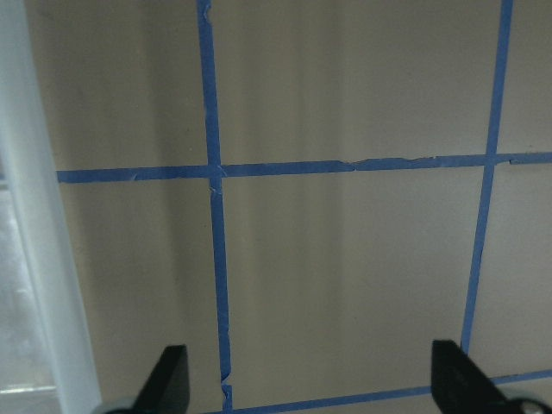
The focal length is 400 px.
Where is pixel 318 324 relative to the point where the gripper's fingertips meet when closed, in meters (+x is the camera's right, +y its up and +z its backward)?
(0.026, -0.051, -0.212)

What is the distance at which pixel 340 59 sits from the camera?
30.7 centimetres

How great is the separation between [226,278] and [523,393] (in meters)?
0.353

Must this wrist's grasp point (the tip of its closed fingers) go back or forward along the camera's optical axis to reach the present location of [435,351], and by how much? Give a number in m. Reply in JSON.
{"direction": "back", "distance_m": 0.020}

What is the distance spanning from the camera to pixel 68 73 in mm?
284

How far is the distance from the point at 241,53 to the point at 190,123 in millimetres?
65

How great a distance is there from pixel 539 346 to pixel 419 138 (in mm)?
269

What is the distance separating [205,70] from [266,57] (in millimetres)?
46

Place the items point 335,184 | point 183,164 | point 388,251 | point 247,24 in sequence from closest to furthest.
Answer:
point 247,24, point 183,164, point 335,184, point 388,251

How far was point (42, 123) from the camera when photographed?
0.954 ft

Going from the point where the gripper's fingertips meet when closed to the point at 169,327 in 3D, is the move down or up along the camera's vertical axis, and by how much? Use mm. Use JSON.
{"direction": "down", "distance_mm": 48}

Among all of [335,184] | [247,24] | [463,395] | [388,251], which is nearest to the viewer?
[463,395]

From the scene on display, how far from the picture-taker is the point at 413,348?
39.4 cm

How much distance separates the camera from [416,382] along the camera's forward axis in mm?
407

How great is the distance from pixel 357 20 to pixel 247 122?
11.2 cm

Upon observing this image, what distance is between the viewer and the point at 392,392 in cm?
40.6

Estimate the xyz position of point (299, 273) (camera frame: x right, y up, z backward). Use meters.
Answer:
(0.019, -0.059, -0.354)

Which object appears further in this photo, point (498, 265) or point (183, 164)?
point (498, 265)

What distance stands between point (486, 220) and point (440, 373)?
0.878 ft

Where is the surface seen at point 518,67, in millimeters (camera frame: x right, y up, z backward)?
(198, 115, -328)

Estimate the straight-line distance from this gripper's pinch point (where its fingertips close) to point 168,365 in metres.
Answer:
0.057

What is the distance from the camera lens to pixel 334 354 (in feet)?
1.258

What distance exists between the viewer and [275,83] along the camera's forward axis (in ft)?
1.001

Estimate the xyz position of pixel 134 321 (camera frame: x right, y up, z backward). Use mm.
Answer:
(-124, -98, -345)

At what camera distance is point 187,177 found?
31.6 cm

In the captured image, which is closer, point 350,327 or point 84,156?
point 84,156
